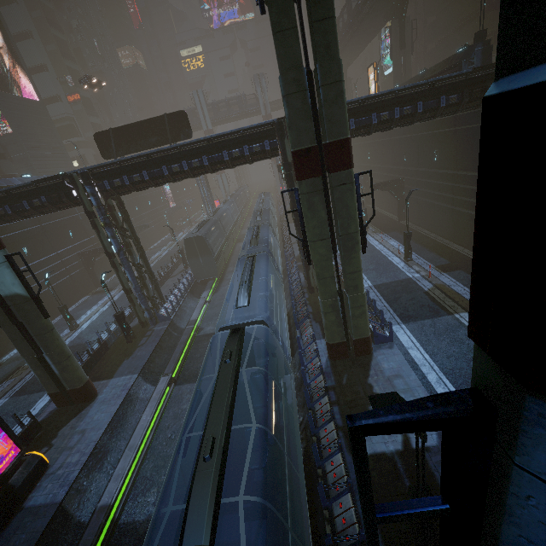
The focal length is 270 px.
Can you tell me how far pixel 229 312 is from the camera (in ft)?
77.4

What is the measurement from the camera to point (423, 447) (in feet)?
17.6

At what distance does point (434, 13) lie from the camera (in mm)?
36625

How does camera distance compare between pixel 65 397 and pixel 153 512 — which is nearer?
pixel 153 512

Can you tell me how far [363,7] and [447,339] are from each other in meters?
40.1

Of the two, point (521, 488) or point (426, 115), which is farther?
point (426, 115)

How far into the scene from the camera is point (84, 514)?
10.8 metres

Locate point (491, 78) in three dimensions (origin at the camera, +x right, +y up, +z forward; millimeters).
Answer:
(12531, 11114, 15633)

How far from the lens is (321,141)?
1050cm

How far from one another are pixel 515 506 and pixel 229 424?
570 centimetres

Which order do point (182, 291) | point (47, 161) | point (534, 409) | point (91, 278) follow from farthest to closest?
1. point (47, 161)
2. point (91, 278)
3. point (182, 291)
4. point (534, 409)

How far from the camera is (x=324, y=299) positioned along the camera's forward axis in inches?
500

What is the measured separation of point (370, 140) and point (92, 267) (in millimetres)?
40241

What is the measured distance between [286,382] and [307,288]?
10.9 metres

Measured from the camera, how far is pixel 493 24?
93.8 ft

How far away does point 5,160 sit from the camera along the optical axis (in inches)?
1634

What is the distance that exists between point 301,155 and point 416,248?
1853cm

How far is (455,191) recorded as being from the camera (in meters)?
21.9

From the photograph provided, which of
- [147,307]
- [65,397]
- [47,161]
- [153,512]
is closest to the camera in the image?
[153,512]

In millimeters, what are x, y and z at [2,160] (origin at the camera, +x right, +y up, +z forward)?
(-40644, 16887, 41094)

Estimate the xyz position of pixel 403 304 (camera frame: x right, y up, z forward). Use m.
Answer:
(8.20, -2.02, 17.20)

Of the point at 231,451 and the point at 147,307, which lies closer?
the point at 231,451

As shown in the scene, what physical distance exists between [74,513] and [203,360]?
901 centimetres
